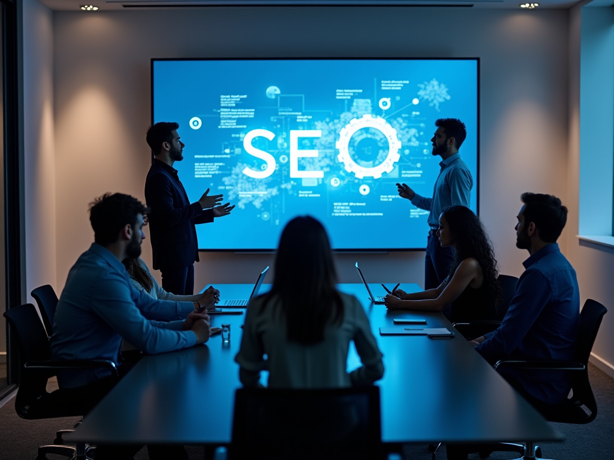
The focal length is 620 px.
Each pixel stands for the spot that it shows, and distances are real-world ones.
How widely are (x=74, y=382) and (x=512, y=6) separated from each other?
490cm

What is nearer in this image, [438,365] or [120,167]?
[438,365]

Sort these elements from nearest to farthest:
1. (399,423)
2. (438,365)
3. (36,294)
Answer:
(399,423) → (438,365) → (36,294)

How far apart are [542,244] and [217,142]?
3.41 m

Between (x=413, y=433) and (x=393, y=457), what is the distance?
0.29 feet

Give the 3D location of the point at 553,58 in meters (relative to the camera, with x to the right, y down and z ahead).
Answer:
(2.27, -1.58, 5.68)

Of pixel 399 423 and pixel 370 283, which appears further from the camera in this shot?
pixel 370 283

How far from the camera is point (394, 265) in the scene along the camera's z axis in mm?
5805

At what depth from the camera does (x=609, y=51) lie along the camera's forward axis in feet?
17.7

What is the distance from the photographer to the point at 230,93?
5.61 meters

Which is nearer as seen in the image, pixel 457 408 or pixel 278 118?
pixel 457 408

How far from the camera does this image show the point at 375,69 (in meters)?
5.58

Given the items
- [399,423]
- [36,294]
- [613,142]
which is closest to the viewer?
[399,423]

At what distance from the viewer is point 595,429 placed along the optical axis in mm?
3781

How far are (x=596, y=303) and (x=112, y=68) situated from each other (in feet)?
15.1

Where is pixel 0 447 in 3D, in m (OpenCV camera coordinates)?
(-1.77, 1.26, 3.58)

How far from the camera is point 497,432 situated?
175 cm

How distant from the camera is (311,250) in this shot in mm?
1764

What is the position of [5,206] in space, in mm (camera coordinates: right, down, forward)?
(-2299, -176, 4711)

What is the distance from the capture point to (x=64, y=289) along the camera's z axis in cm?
271

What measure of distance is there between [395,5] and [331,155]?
1.46 meters

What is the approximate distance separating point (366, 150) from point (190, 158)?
161 centimetres

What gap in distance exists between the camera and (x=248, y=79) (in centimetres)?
559
